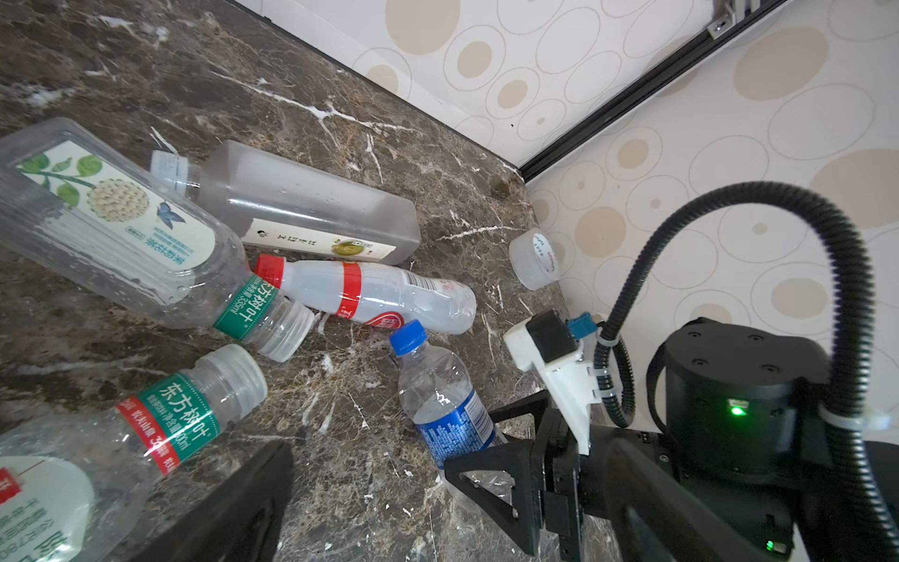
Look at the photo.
Q1. With an aperture of 30 mm, is the gripper wide enough for the frosted bottle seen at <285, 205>?
A1. No.

Q2. For the frosted bottle to end up horizontally centred in the image, which way sideways does it need to move?
A2. right

Q3. As the camera sees it, how much left or right, up or down, and forward or back does the frosted bottle seen at <285, 205> need to travel to get to the red cap seen at <269, 266>? Measure in millimetres. A rough figure will do.
A3. left: 12, down: 42, forward: 1

